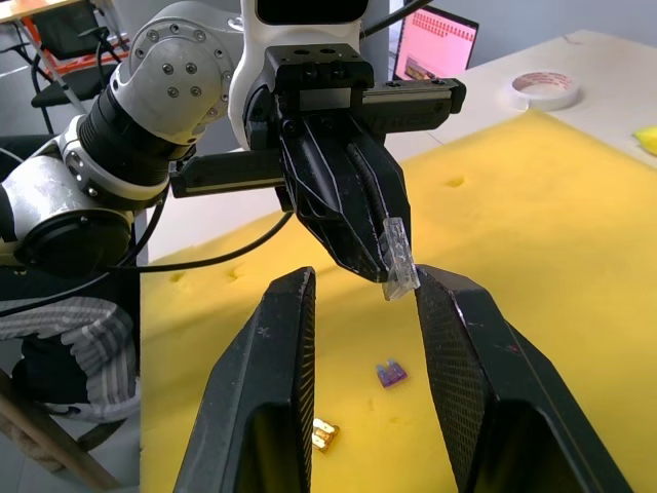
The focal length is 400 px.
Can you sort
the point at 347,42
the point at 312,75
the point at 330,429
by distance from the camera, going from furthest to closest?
the point at 330,429 → the point at 347,42 → the point at 312,75

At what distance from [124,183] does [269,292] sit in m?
0.20

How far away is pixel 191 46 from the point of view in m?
0.20

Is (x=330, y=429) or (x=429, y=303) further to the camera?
(x=330, y=429)

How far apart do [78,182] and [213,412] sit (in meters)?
0.23

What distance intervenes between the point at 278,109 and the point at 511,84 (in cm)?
53.7

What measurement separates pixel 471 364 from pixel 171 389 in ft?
0.97

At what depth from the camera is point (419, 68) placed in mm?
1117

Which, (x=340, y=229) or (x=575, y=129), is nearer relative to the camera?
(x=340, y=229)

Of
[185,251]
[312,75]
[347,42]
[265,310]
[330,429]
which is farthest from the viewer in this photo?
[185,251]

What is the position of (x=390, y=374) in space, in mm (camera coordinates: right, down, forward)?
(44, 91, 281)

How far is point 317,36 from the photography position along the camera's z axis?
0.510ft

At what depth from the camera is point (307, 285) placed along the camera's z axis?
84 millimetres

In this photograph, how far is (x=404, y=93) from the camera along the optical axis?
0.508ft

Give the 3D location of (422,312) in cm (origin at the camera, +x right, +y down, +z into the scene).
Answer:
(2.3, 1.7, 10.0)

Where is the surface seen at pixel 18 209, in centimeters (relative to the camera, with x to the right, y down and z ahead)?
(-18.4, -2.1, 23.9)

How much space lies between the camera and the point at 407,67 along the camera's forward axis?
1.17 meters

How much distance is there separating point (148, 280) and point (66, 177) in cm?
17.9

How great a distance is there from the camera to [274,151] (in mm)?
157

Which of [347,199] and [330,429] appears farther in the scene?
[330,429]

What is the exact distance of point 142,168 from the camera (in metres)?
0.24

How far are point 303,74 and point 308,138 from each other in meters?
0.02

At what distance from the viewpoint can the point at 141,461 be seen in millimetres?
271
